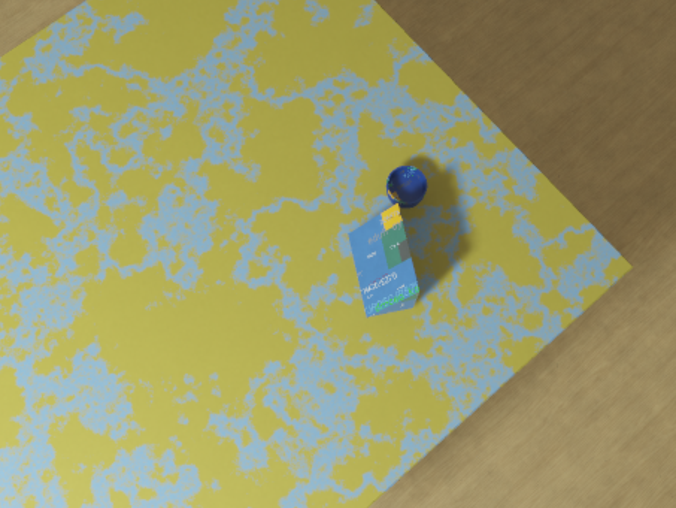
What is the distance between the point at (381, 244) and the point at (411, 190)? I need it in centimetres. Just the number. 11
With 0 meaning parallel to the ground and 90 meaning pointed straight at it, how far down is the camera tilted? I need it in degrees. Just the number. 73
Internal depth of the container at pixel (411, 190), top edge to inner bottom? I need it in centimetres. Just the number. 2
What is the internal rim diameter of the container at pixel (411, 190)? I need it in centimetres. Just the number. 5
